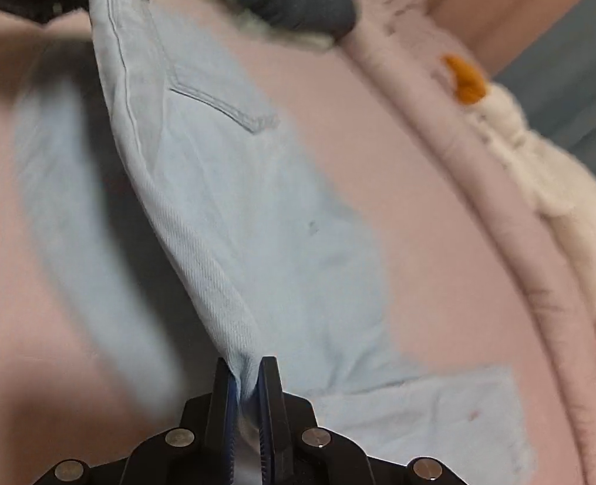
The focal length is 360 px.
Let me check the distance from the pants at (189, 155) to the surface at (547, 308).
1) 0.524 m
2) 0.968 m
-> 1) 0.524 m
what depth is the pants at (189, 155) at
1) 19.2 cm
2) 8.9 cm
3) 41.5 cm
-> 1) 19.2 cm
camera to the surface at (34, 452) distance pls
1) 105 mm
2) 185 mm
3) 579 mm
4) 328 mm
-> 1) 105 mm
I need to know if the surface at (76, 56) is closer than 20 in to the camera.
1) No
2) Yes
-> 2) Yes
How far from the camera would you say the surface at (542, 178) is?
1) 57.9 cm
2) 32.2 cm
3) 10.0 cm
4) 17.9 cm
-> 1) 57.9 cm
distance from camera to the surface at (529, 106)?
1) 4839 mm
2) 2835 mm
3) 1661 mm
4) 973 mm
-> 4) 973 mm
